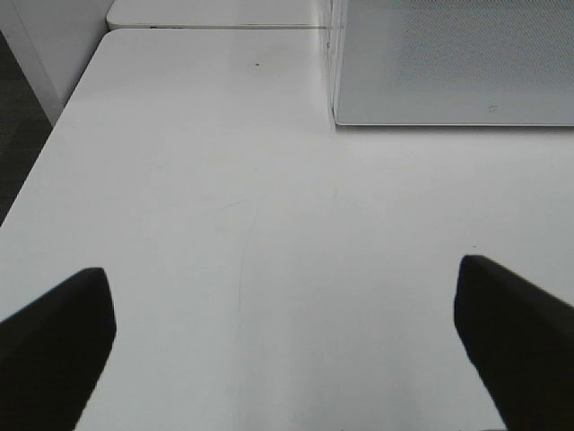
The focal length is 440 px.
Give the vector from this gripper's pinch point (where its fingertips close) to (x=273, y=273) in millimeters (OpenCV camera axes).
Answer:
(-11, 40, 290)

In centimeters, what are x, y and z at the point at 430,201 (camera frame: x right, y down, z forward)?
(15.2, 0.6, 46.5)

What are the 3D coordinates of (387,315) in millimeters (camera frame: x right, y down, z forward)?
(89, 103, 383)

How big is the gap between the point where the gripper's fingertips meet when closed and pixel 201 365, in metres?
0.267

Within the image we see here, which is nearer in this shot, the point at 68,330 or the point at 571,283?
the point at 68,330

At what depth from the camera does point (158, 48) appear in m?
0.668

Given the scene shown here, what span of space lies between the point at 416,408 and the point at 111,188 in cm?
36.5

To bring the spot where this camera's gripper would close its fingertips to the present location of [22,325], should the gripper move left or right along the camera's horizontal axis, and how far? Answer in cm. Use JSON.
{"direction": "left", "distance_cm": 5.2}

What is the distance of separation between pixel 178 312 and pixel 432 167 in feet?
1.018

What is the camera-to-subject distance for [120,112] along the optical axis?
0.569 meters

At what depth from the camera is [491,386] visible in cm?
10.7

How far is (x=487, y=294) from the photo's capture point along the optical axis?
0.106 m

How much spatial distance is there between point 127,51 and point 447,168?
1.585ft

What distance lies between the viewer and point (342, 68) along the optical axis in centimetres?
46.5

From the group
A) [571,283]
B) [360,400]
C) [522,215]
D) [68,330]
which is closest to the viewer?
[68,330]

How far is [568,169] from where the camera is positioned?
491mm

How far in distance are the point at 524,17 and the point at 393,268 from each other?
26.7 centimetres

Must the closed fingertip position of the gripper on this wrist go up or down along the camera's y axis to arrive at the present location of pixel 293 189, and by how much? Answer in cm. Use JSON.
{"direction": "up", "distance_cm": 3.8}

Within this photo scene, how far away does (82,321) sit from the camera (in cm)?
10.5

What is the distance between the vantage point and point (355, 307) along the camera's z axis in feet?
1.273

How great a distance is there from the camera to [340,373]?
1.156ft

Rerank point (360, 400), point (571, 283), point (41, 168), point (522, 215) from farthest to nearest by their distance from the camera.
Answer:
point (41, 168), point (522, 215), point (571, 283), point (360, 400)

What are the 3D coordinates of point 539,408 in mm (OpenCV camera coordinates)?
(50, 42, 88)

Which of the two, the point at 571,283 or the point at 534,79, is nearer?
the point at 571,283

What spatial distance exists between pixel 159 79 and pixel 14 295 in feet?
1.104

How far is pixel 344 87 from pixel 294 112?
0.325 feet
